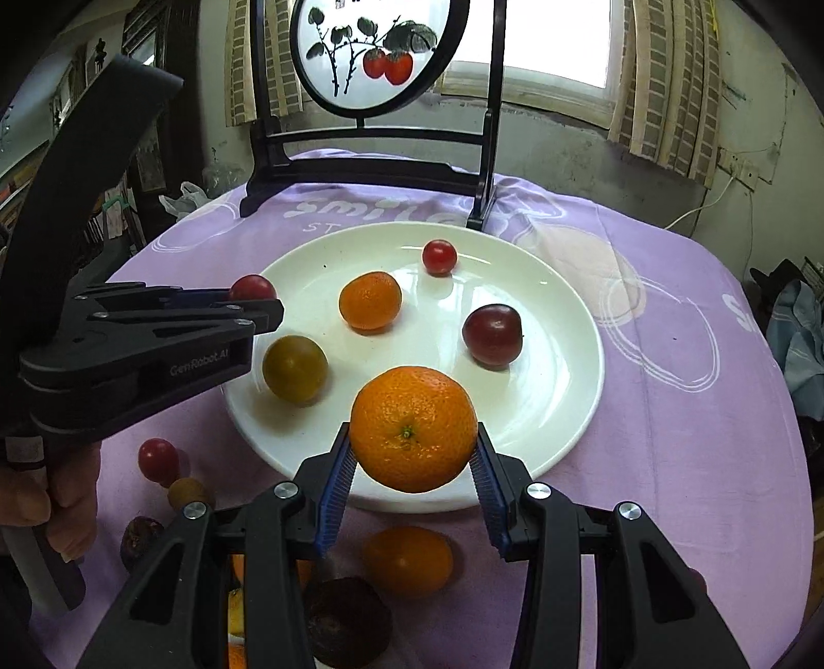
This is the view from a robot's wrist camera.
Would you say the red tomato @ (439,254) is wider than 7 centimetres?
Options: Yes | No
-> No
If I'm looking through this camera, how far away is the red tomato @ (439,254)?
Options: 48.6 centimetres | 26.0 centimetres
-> 26.0 centimetres
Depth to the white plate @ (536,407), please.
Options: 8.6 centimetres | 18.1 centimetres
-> 18.1 centimetres
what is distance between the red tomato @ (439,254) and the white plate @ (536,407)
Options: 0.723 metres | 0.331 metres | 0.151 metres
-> 0.151 metres
